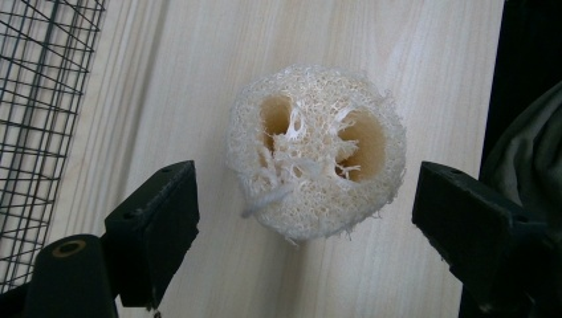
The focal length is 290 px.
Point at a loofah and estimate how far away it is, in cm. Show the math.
Location: (317, 142)
Edges: (227, 153), (404, 153)
Size in the image = 404 - 227 = 177 px
Real size ≈ 5.9 cm
Depth = focal length × real size / size in the image = 290 × 5.9 / 177 = 9.7 cm
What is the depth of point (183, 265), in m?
0.167
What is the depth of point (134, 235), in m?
0.063
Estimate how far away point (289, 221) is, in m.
0.088
